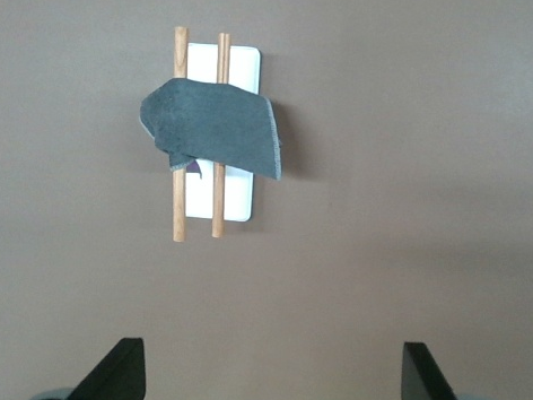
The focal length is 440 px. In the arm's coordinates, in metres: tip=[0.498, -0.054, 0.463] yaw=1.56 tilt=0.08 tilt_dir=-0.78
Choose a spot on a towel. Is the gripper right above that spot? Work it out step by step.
Towel: pixel (217, 122)
Where the gripper would land: (314, 195)
Gap right in the picture: about -0.103 m
Gap up in the picture: about 0.102 m
Picture right, in the arm's axes = (cos(yaw), sin(yaw)) = (cos(1.56), sin(1.56)) = (0.011, 1.000)
Picture up, in the arm's axes = (-sin(yaw), cos(yaw)) = (-1.000, 0.011)
Move = gap right * picture right + gap up * picture up = -0.103 * (0.011, 1.000) + 0.102 * (-1.000, 0.011) = (-0.103, -0.102) m
New position = tip + move = (0.498, -0.054) + (-0.103, -0.102) = (0.395, -0.156) m
Distance to move = sqrt((-0.103)^2 + (-0.102)^2) = 0.145 m
Lined up (within 0.02 m)? 0.145 >= 0.02, so no
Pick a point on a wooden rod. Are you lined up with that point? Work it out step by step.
Wooden rod: pixel (225, 40)
Where the gripper would land: (314, 195)
Gap right in the picture: about -0.094 m
Gap up in the picture: about 0.194 m
Picture right, in the arm's axes = (cos(yaw), sin(yaw)) = (cos(1.56), sin(1.56)) = (0.011, 1.000)
Picture up, in the arm's axes = (-sin(yaw), cos(yaw)) = (-1.000, 0.011)
Move = gap right * picture right + gap up * picture up = -0.094 * (0.011, 1.000) + 0.194 * (-1.000, 0.011) = (-0.195, -0.092) m
New position = tip + move = (0.498, -0.054) + (-0.195, -0.092) = (0.303, -0.146) m
Distance to move = sqrt((-0.195)^2 + (-0.092)^2) = 0.216 m
Lined up (within 0.02 m)? 0.216 >= 0.02, so no
